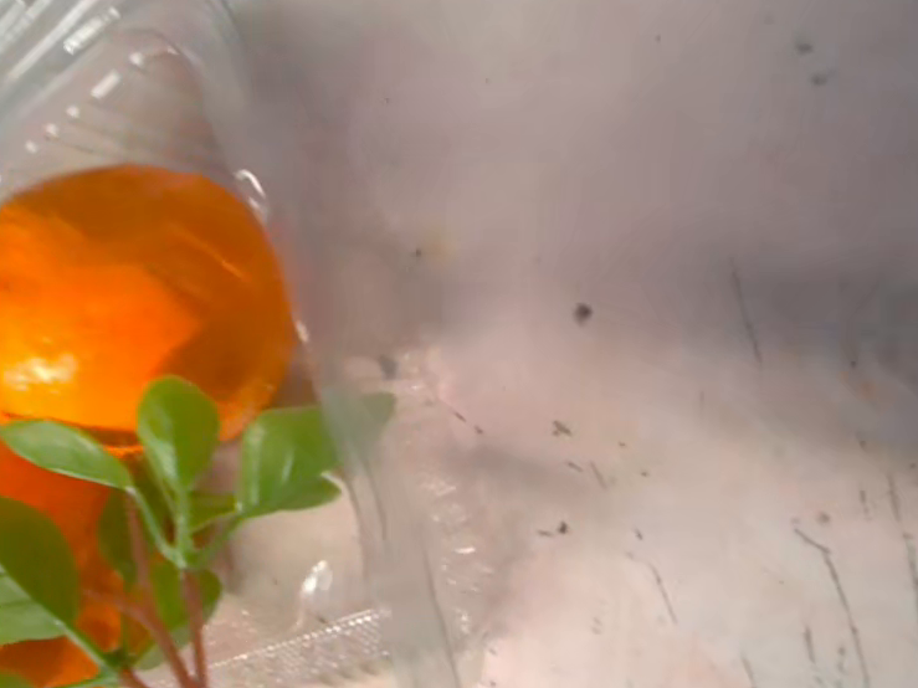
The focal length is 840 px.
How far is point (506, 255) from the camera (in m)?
0.165
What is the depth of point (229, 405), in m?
0.166
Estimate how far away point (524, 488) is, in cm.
16.7
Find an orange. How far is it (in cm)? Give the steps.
Location: (126, 281)
Opposite edges: (107, 168), (135, 408)
Size in pixels = √((135 - 107)² + (408 - 168)²) = 242 px
Physical size ≈ 4.5 cm
Depth = focal length × physical size / size in pixels = 840 × 4.5 / 242 = 15.6 cm
